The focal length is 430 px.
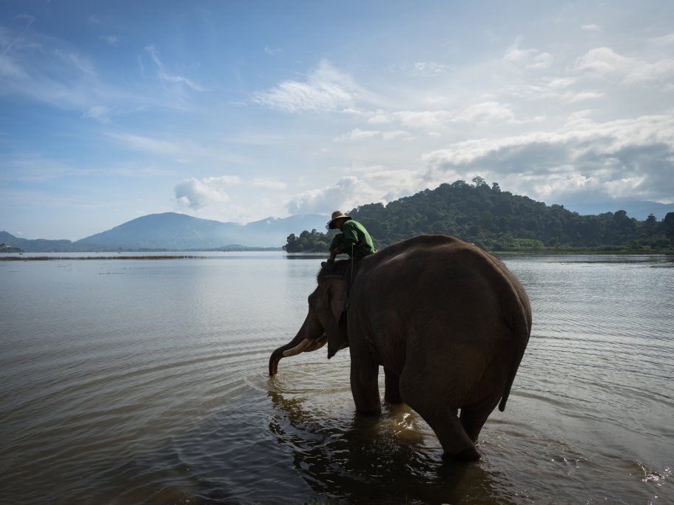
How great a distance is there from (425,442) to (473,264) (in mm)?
2970

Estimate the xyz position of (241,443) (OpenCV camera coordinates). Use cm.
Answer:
(-140, 281, 627)

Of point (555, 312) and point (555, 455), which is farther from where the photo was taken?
point (555, 312)

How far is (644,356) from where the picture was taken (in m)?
10.6

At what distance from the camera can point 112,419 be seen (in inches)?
279

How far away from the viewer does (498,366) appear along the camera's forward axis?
15.2 ft

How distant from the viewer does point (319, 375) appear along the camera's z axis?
9624 mm

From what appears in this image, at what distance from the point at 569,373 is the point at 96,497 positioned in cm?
892

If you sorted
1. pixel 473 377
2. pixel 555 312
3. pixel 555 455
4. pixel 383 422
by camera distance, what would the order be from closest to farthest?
1. pixel 473 377
2. pixel 555 455
3. pixel 383 422
4. pixel 555 312

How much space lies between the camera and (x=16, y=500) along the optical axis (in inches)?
188

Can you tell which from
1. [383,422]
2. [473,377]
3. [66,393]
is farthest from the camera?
[66,393]

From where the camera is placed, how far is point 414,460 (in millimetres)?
5647

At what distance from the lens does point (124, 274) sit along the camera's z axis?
154 feet

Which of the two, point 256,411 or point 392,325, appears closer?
point 392,325

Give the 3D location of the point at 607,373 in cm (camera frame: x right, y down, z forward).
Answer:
(571, 257, 924)

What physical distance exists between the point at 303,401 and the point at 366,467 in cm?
269

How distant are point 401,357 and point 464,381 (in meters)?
0.94

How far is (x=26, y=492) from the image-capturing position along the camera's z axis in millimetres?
4943

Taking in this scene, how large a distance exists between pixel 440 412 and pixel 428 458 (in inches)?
51.8

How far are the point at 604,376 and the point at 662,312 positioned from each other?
10.6 m

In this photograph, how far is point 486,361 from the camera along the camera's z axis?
15.0 ft

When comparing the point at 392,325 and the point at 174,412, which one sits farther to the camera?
the point at 174,412

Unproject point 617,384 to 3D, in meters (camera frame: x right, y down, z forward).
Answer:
(5.46, 2.57, 8.53)
